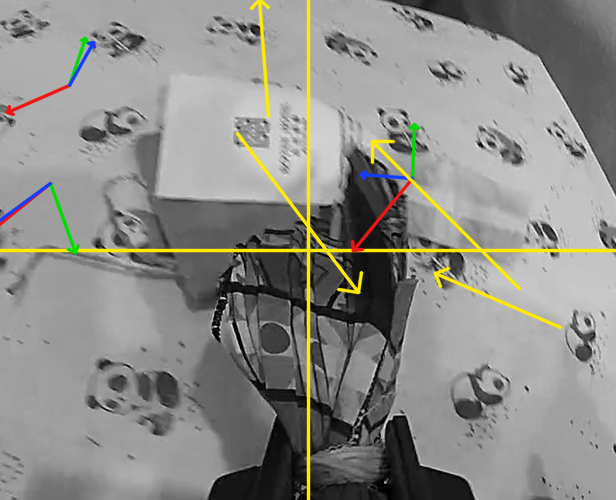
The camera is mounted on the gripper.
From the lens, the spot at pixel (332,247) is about 142 millimeters away.
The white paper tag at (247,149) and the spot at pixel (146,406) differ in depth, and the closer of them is the spot at pixel (146,406).
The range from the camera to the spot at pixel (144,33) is 291 millimeters.
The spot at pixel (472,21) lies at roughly 608 millimeters from the camera.
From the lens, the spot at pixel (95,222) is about 217 millimeters away.
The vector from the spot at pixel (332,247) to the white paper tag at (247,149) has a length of 112 millimeters.
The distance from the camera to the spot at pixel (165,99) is 265 millimeters.
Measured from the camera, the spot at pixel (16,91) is 247 millimeters away.
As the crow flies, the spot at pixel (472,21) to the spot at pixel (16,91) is 554 millimeters.
